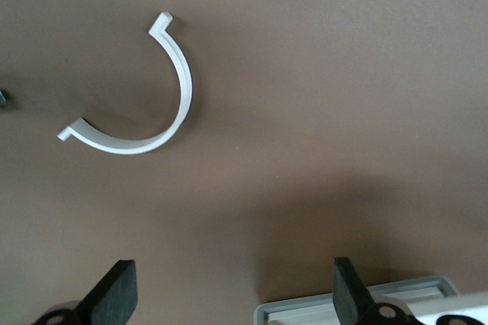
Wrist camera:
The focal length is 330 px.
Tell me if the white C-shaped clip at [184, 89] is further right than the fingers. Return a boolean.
false
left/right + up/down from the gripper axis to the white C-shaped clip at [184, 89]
7.0 centimeters left, 10.0 centimeters up
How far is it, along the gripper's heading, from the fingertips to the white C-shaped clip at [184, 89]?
about 21.2 centimeters
